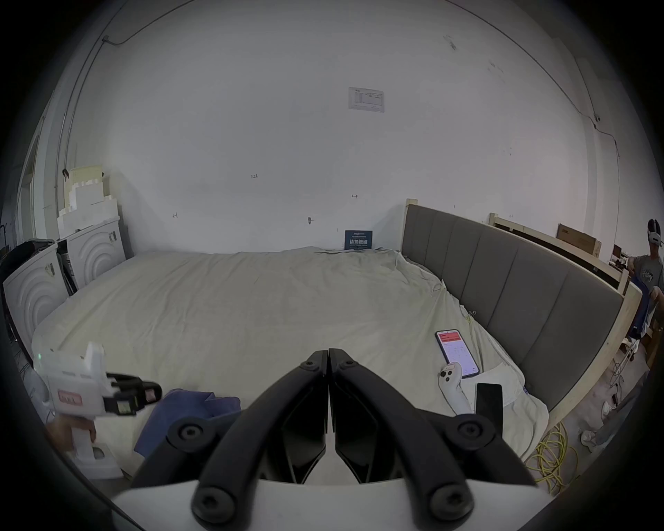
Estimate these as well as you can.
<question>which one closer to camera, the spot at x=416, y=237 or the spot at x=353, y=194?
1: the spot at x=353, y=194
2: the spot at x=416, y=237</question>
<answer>2</answer>
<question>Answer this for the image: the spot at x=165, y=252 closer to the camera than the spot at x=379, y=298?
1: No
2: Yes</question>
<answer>1</answer>
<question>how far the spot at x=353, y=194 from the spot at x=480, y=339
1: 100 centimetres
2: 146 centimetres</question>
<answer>1</answer>
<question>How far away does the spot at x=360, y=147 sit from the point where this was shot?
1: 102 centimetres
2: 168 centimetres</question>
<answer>1</answer>
